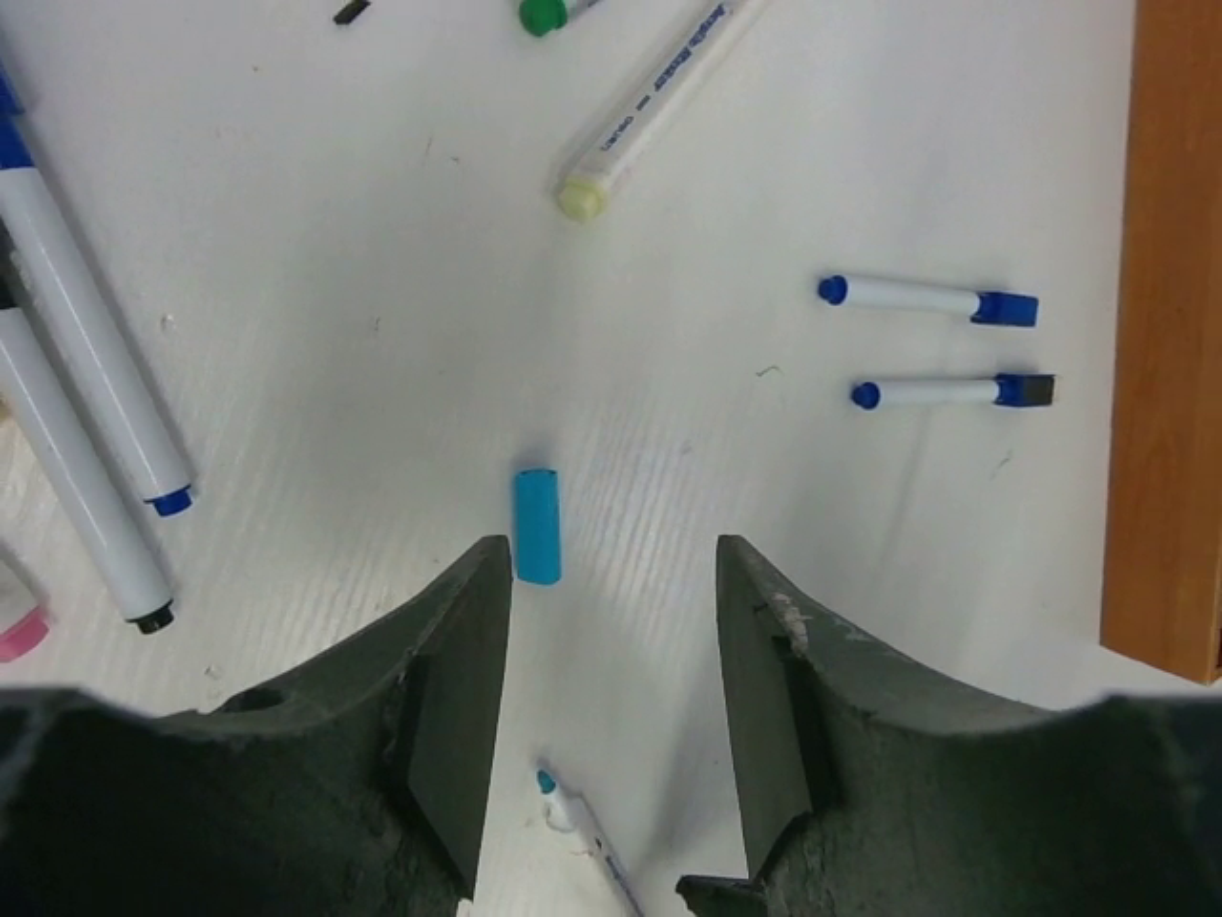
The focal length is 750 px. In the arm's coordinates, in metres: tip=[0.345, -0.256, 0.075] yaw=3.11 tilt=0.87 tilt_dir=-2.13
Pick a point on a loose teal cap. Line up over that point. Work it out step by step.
Loose teal cap: at (539, 524)
Going straight down, the gripper lands at: (497, 498)
Gap right in the image ≈ 0.008 m
Gap up in the image ≈ -0.007 m
Image right, in the arm's axes = (cos(yaw), sin(yaw)) = (cos(3.11), sin(3.11)) = (-1.000, 0.032)
Image up, in the arm's axes = (-sin(yaw), cos(yaw)) = (-0.032, -1.000)
Move = gap right × image right + gap up × image up = 0.008 × (-1.000, 0.032) + (-0.007) × (-0.032, -1.000) = (-0.008, 0.007) m
Target = tip + move = (0.345, -0.256) + (-0.008, 0.007) = (0.337, -0.249) m
Distance to move = √((-0.008)² + 0.007²) = 0.011 m
Lined up before moving (within 0.02 m)? 0.011 < 0.02, so yes
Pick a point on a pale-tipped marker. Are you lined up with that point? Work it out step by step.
Pale-tipped marker: at (650, 106)
Going straight down, the gripper lands at: (497, 498)
Gap right in the image ≈ 0.043 m
Gap up in the image ≈ 0.103 m
Image right, in the arm's axes = (cos(yaw), sin(yaw)) = (cos(3.11), sin(3.11)) = (-1.000, 0.032)
Image up, in the arm's axes = (-sin(yaw), cos(yaw)) = (-0.032, -1.000)
Move = gap right × image right + gap up × image up = 0.043 × (-1.000, 0.032) + 0.103 × (-0.032, -1.000) = (-0.046, -0.102) m
Target = tip + move = (0.345, -0.256) + (-0.046, -0.102) = (0.299, -0.358) m
Distance to move = √((-0.046)² + (-0.102)²) = 0.112 m
Lined up (within 0.02 m)? 0.112 ≥ 0.02, so no
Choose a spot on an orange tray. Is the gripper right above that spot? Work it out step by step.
Orange tray: at (1165, 325)
Going straight down, the gripper lands at: (497, 498)
Gap right in the image ≈ 0.296 m
Gap up in the image ≈ 0.046 m
Image right, in the arm's axes = (cos(yaw), sin(yaw)) = (cos(3.11), sin(3.11)) = (-1.000, 0.032)
Image up, in the arm's axes = (-sin(yaw), cos(yaw)) = (-0.032, -1.000)
Move = gap right × image right + gap up × image up = 0.296 × (-1.000, 0.032) + 0.046 × (-0.032, -1.000) = (-0.297, -0.037) m
Target = tip + move = (0.345, -0.256) + (-0.297, -0.037) = (0.048, -0.293) m
Distance to move = √((-0.297)² + (-0.037)²) = 0.299 m
Lined up (within 0.02 m)? 0.299 ≥ 0.02, so no
